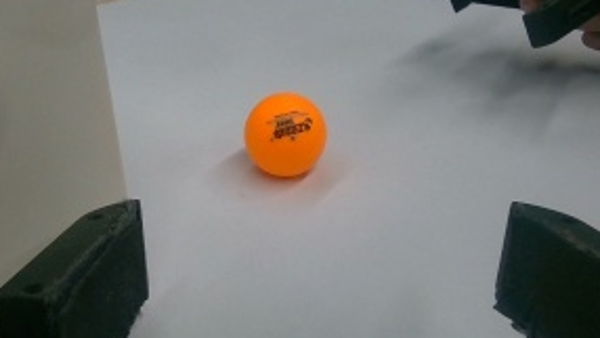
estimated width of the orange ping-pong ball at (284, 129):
39 mm.
